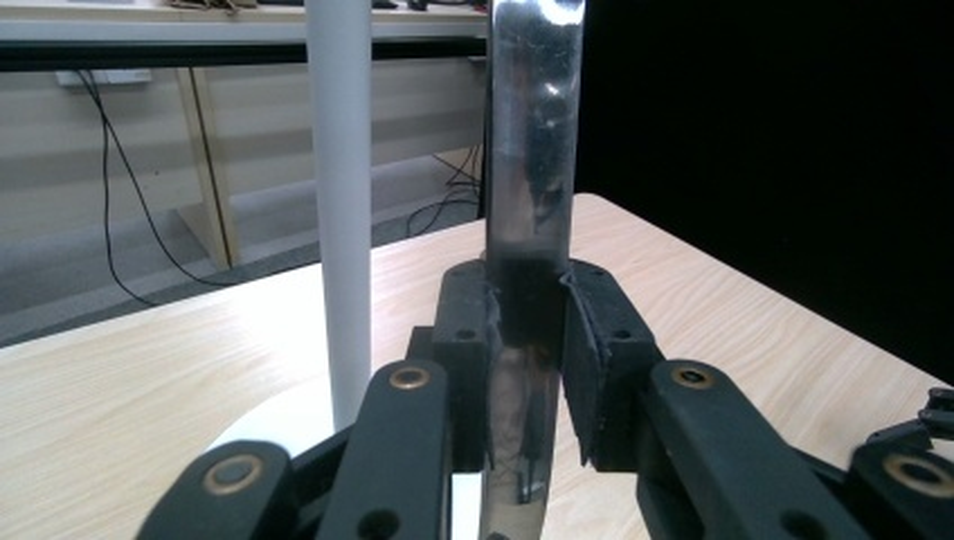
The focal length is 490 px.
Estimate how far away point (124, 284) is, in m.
1.365
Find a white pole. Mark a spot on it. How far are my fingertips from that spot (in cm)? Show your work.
Where the fingertips would meet: at (519, 302), depth ≈ 11.4 cm
White pole: at (331, 106), depth ≈ 15.5 cm
Forward = object depth - fingertip depth = 15.5 - 11.4 = 4.1 cm
Right of the fingertips ≈ -5.6 cm
Down from the fingertips ≈ -6.0 cm
Straight-line distance = sqrt(forward^2 + right^2 + down^2) = sqrt(4.1^2 + (-5.6)^2 + (-6.0)^2) = 9.2 cm
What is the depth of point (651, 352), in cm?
7.8
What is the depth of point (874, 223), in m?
0.863
